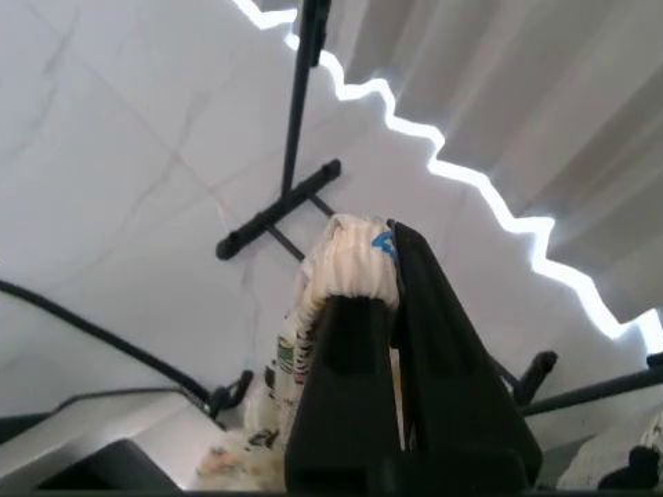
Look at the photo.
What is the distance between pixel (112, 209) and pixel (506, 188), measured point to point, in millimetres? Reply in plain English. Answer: Measured in 3D, the distance from pixel (112, 209) to pixel (506, 188) is 984 mm.
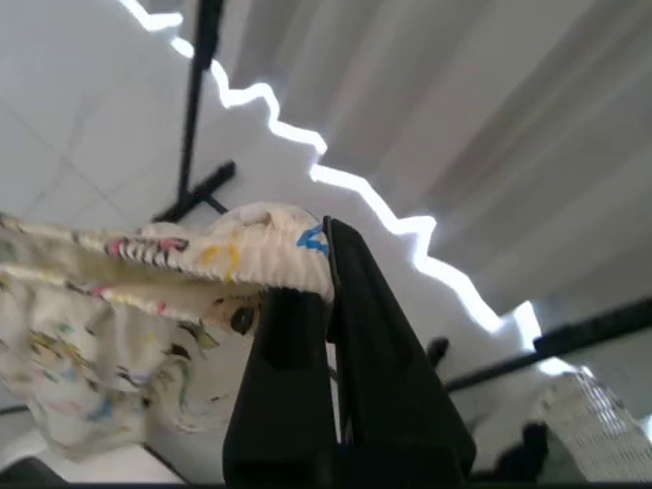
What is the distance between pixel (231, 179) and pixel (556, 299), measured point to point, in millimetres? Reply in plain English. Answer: Measured in 3D, the distance from pixel (231, 179) to pixel (556, 299) is 911 mm.
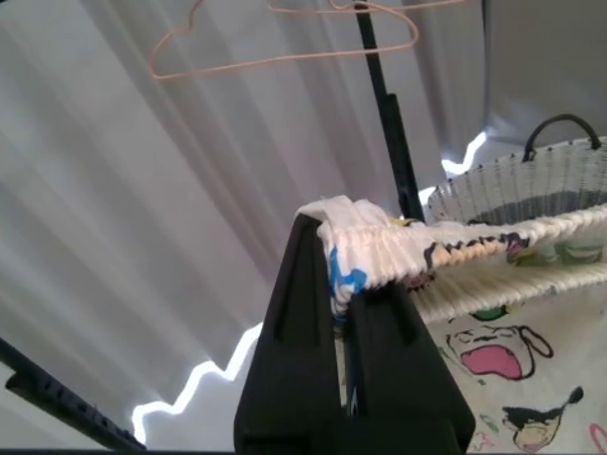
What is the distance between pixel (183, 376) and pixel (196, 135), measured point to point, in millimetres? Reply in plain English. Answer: Measured in 3D, the distance from pixel (183, 376) to pixel (196, 135) is 740 mm.
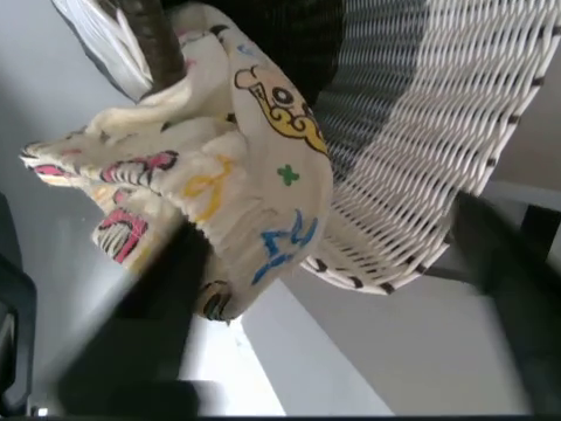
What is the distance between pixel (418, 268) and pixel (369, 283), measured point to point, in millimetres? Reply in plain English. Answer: Measured in 3D, the distance from pixel (418, 268) to pixel (369, 283) is 47 mm.
